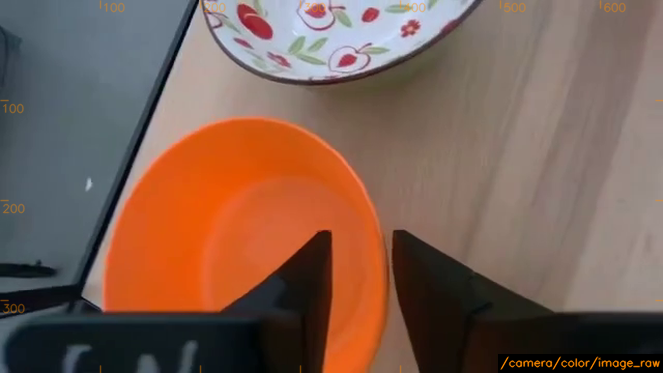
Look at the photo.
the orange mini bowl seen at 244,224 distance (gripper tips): 0.071m
